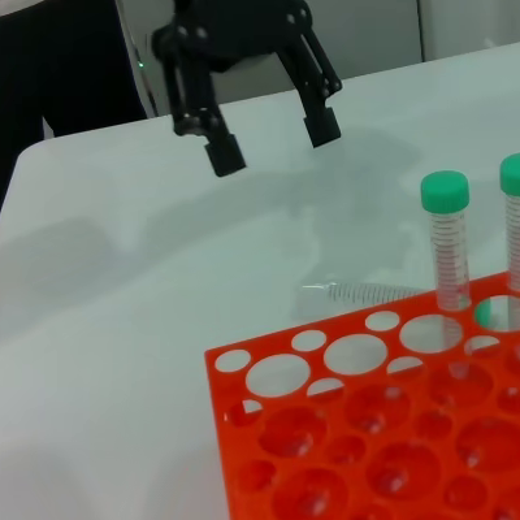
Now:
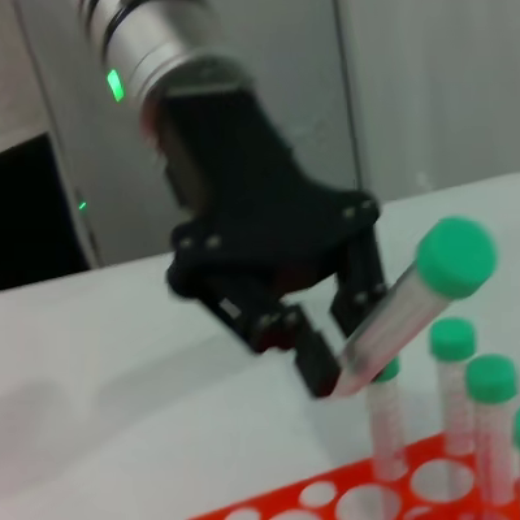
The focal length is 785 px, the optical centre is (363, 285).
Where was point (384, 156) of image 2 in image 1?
[449, 16]
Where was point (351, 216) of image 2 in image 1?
moved
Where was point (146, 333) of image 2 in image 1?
[212, 176]
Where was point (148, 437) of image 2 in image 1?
[217, 271]
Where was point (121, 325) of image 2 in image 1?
[188, 167]
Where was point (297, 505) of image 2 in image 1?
[362, 329]
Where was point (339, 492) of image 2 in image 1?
[403, 320]
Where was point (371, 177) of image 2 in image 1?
[434, 39]
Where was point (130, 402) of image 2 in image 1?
[199, 238]
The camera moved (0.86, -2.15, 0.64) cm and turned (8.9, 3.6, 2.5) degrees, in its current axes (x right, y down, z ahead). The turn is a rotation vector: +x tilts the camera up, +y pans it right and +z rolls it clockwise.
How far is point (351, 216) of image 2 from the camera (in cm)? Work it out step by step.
Same point in image 1: it moved, so can't triangulate
Depth by eye ≈ 32.8 cm
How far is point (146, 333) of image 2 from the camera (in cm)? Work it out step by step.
Same point in image 1: (212, 176)
Lens distortion: small
Without the rotation = (212, 176) rotated by (-8.9, -3.6, -2.5) degrees = (160, 306)
Parallax in y = 306 - 333 = -27 px
Pixels from centre = 306 - 285 = 21 px
Depth = (focal length * move down - pixels from centre * move ahead) / parallax = (785 * (-2.15) - 21 * 0.64) / (-27) = (-1687.75 - 13.44) / (-27) = -1701.19 / (-27) = 63.0 cm
